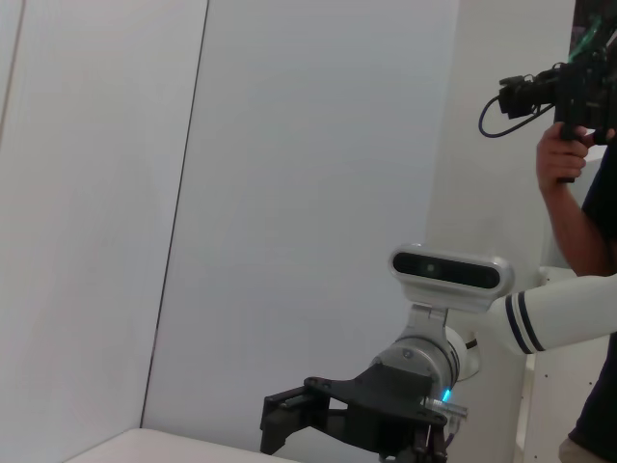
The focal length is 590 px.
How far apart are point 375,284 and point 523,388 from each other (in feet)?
2.898

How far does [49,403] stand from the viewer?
663 mm

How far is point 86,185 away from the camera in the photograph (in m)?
0.663

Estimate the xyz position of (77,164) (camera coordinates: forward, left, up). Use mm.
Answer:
(641, 243, 75)

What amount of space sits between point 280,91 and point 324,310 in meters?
0.328

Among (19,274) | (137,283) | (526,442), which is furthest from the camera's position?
(526,442)

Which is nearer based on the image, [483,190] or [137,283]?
[137,283]

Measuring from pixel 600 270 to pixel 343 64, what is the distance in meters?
0.475

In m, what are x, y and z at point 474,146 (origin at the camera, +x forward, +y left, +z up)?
(1.575, -0.461, 0.235)

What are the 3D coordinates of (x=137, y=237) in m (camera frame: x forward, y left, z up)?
(0.787, 0.220, -0.005)

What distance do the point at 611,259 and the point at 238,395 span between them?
0.578 meters

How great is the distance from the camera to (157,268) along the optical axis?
2.807 ft

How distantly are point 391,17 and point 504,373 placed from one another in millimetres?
1018

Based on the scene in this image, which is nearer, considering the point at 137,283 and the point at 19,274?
the point at 19,274

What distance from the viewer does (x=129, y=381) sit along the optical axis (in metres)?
0.828

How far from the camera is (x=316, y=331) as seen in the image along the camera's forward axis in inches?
33.69

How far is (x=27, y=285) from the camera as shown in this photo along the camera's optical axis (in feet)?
1.954

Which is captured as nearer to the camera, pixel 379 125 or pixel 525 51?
pixel 379 125

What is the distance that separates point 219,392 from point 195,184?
30.8 cm

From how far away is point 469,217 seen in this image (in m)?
1.576

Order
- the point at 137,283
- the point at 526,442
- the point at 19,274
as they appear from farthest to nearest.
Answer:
the point at 526,442
the point at 137,283
the point at 19,274

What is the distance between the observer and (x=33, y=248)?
595 mm

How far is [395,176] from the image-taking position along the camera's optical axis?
85.1 centimetres
